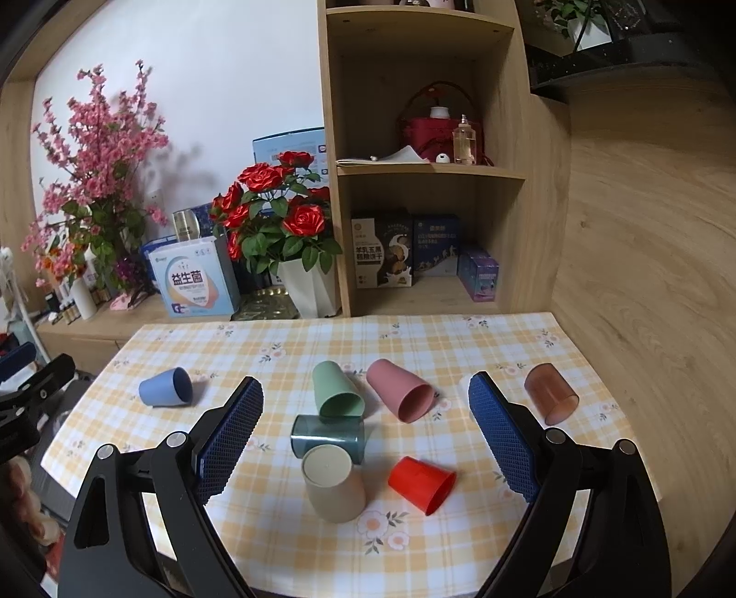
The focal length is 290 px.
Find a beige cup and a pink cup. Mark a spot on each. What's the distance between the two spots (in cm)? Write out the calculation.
Beige cup: pixel (336, 491), depth ≈ 24.1 cm
Pink cup: pixel (405, 393), depth ≈ 38.8 cm
Gap in the image plane ≈ 10.6 cm
Depth gap = 38.8 - 24.1 = 14.7 cm
Straight-line distance = √(gap in the image plane² + depth gap²) = √(10.6² + 14.7²) = 18.1 cm
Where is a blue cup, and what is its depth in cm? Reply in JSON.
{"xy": [169, 389], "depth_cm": 41.4}
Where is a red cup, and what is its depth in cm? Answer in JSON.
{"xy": [425, 484], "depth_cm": 27.0}
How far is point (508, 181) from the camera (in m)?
0.590
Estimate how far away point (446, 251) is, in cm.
88.9
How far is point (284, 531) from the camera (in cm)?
26.5
